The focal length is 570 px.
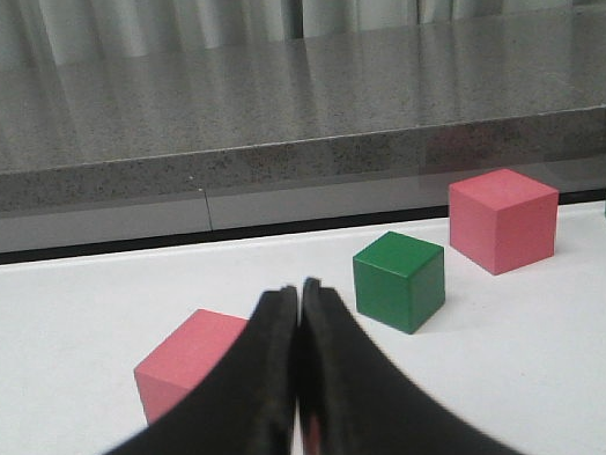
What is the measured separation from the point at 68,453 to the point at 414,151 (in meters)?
0.363

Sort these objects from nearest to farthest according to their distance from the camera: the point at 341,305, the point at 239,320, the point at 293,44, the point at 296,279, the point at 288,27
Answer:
the point at 341,305 < the point at 239,320 < the point at 296,279 < the point at 293,44 < the point at 288,27

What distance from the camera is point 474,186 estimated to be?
47.4cm

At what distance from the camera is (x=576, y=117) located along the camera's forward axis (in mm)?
508

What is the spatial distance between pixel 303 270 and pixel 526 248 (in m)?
0.185

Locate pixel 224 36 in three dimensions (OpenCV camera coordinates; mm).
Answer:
(-154, -377, 1103)

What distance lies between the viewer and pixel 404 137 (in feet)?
1.692

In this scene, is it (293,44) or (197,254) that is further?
(293,44)

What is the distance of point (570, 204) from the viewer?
1.829 ft

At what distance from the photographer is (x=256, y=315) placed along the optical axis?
11.1 centimetres

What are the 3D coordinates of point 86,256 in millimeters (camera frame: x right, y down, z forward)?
(-215, 28, 566)

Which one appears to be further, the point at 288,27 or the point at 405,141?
the point at 288,27

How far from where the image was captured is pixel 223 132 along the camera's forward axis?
566mm

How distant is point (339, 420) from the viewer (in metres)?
0.073

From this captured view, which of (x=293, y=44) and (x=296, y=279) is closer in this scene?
(x=296, y=279)

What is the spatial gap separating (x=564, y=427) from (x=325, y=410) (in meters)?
0.299

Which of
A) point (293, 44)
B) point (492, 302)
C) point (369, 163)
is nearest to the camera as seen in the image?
point (492, 302)

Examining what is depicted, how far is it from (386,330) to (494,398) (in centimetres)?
8.9

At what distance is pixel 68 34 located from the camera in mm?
1087

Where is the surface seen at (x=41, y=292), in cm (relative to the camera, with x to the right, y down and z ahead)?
(-23.6, 5.8, 51.7)

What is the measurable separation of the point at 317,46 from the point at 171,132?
1.565 feet

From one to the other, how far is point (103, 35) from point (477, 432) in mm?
1200

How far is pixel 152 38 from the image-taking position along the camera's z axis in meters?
1.102
